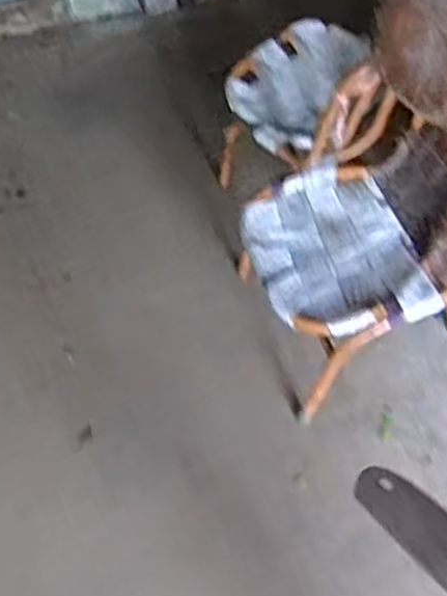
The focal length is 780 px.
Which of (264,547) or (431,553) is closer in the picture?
(431,553)

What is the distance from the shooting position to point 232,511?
1.42 m

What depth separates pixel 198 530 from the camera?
1.42 m

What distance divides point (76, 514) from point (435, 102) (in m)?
0.94

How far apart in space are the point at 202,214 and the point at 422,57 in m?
0.77

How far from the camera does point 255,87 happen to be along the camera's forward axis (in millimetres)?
1483

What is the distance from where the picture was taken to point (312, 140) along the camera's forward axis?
1.37 metres

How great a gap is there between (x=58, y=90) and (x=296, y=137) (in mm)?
716

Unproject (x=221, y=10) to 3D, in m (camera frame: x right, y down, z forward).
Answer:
(-0.010, -0.752, 1.968)

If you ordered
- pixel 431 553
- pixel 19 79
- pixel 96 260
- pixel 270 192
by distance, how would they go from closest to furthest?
pixel 431 553 < pixel 270 192 < pixel 96 260 < pixel 19 79

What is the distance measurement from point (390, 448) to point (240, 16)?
1.19m

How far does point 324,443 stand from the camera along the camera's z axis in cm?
144.1

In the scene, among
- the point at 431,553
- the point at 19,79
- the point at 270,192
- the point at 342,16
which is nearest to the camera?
the point at 431,553

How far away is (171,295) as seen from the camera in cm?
159.1

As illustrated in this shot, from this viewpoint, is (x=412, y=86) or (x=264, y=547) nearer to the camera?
(x=412, y=86)

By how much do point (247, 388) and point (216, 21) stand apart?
998mm

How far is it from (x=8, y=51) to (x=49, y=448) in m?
0.98

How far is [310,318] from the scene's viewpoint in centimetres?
124.0

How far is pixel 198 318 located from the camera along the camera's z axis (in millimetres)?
1561

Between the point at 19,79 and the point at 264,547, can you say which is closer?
the point at 264,547

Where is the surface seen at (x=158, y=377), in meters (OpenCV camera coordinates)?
(-0.117, 0.140, 1.537)

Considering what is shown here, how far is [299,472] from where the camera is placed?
4.679 ft

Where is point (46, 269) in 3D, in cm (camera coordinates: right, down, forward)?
(-35.9, -6.7, 167.2)
